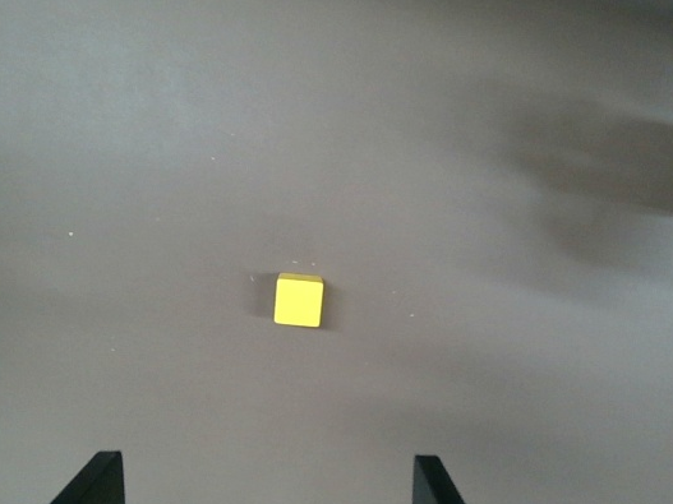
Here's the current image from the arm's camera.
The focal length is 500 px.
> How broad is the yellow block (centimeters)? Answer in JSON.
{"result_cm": 5.0}
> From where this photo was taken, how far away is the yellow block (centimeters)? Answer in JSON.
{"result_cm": 53.9}
